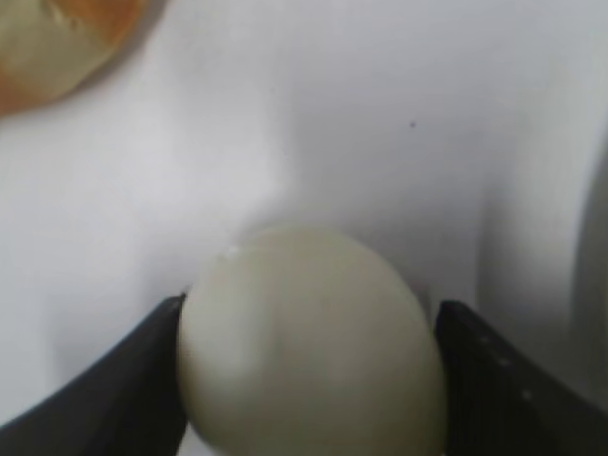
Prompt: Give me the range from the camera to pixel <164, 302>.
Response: About 11.8 centimeters.

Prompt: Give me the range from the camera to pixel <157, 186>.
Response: About 14.2 centimeters.

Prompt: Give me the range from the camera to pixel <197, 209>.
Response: About 14.4 centimeters.

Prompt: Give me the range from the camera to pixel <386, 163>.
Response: About 13.8 centimeters.

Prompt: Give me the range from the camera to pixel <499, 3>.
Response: About 12.9 centimeters.

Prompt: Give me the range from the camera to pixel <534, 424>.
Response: About 7.6 centimeters.

